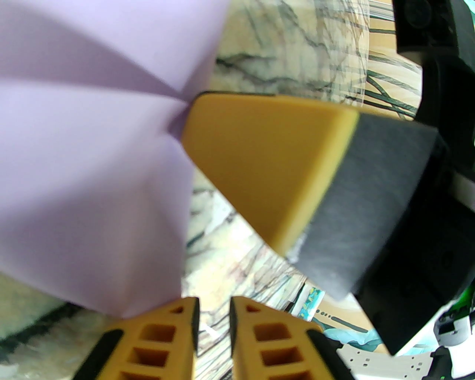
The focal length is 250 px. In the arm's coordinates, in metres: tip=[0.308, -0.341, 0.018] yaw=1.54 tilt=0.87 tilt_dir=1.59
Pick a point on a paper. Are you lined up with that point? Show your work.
Paper: pixel (99, 79)
Where the gripper would land if it went straight down: (184, 285)
Gap right in the image ≈ -0.025 m
Gap up in the image ≈ 0.080 m
Image right, in the arm's axes = (cos(yaw), sin(yaw)) = (cos(1.54), sin(1.54)) = (0.031, 1.000)
Image up, in the arm's axes = (-sin(yaw), cos(yaw)) = (-1.000, 0.031)
Move = gap right * image right + gap up * image up = -0.025 * (0.031, 1.000) + 0.080 * (-1.000, 0.031) = (-0.081, -0.023) m
Goal = tip + move = (0.308, -0.341) + (-0.081, -0.023) = (0.227, -0.364) m
Length of the move = sqrt((-0.081)^2 + (-0.023)^2) = 0.084 m
Lined up (within 0.02 m)? 0.084 >= 0.02, so no
